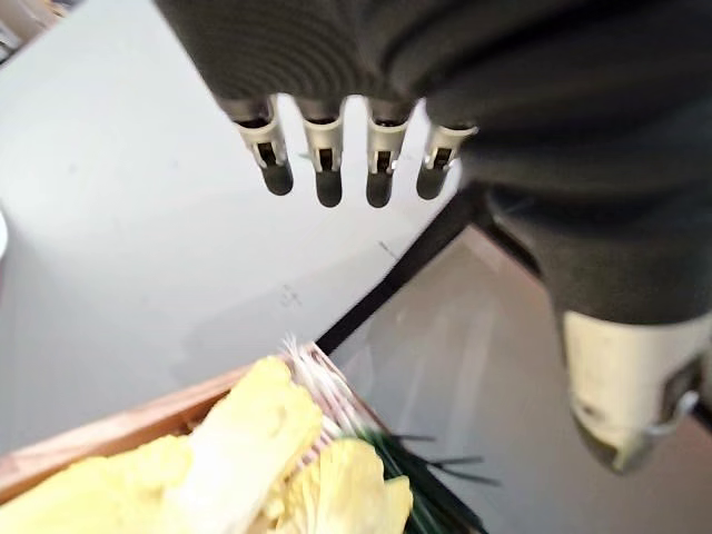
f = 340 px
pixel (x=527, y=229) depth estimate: 12.2 cm
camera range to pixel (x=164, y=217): 70.2 cm
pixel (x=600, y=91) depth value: 7.3 cm
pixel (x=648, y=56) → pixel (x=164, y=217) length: 79.9 cm
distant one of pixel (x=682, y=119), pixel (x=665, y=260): pixel (x=665, y=260)
